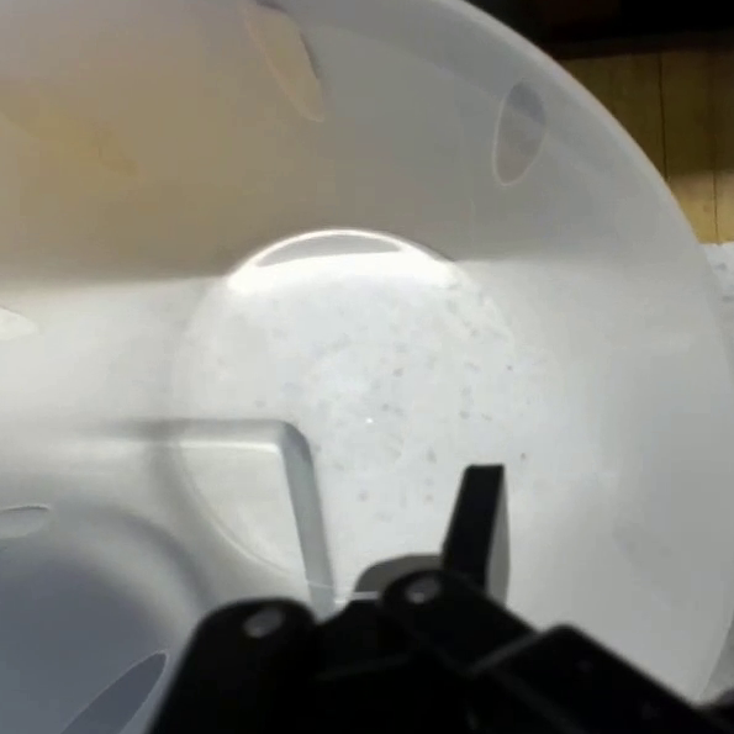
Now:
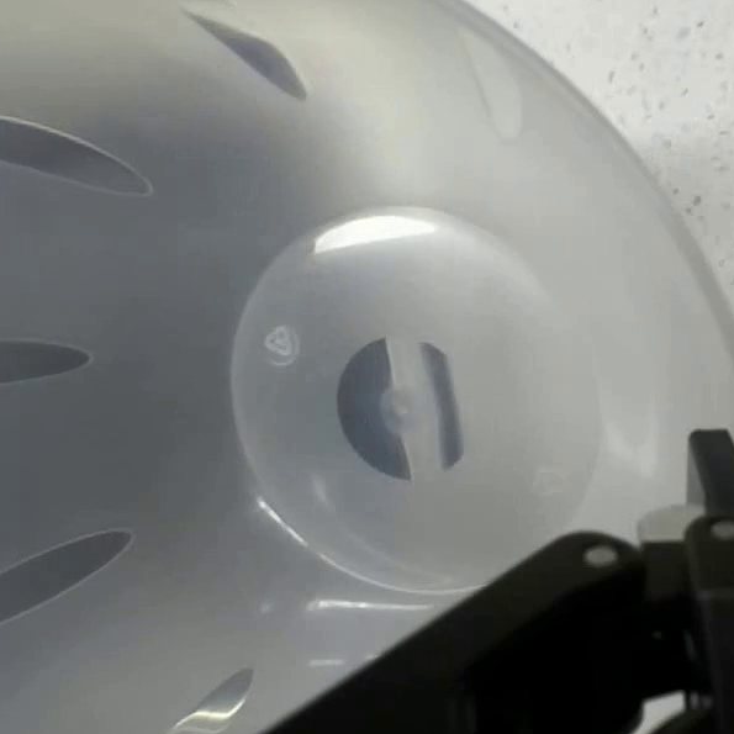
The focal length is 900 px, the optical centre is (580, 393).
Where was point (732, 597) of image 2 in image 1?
on the gripper
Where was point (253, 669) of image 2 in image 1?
out of view
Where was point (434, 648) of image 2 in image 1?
on the gripper
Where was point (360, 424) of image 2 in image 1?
out of view
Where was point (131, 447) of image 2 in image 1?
out of view
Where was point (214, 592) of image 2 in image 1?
out of view
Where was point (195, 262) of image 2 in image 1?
out of view
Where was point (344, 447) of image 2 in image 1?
out of view
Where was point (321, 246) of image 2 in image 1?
out of view
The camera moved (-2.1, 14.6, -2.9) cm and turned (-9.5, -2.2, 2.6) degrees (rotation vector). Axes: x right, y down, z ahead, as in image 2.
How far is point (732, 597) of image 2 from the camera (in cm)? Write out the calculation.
In image 1: it moves with the camera, so can't triangulate
Depth ≈ 10.0 cm
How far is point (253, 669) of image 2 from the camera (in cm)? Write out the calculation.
In image 1: out of view, so can't triangulate
Depth ≈ 23.0 cm
